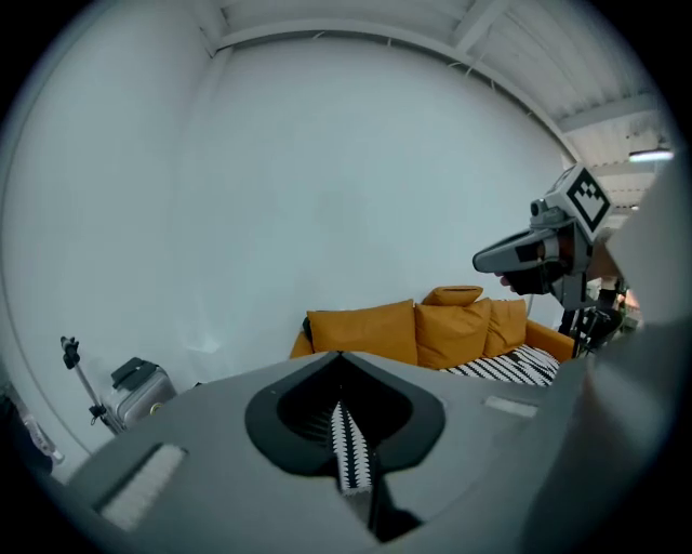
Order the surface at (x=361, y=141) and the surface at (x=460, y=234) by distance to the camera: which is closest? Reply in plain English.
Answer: Between the surface at (x=361, y=141) and the surface at (x=460, y=234), the lens is nearest to the surface at (x=361, y=141).
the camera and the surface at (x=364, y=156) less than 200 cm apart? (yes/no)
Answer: yes
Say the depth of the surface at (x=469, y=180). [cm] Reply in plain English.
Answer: The estimated depth of the surface at (x=469, y=180) from the camera is 83.5 cm.
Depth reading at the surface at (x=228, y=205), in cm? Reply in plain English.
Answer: The estimated depth of the surface at (x=228, y=205) from the camera is 74.3 cm.
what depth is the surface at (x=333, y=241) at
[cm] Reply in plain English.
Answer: The depth of the surface at (x=333, y=241) is 83.6 cm.
